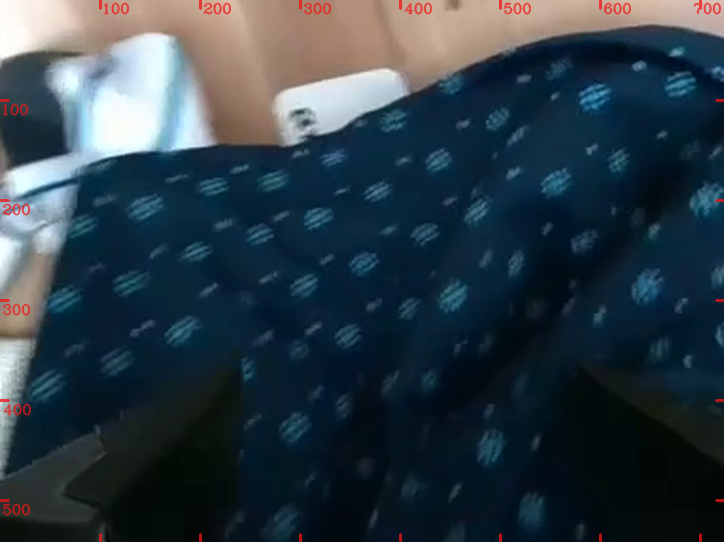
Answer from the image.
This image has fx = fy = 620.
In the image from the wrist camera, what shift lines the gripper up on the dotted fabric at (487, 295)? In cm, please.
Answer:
1.8 right / 1.1 up
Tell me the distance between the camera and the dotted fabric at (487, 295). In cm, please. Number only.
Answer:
12.0
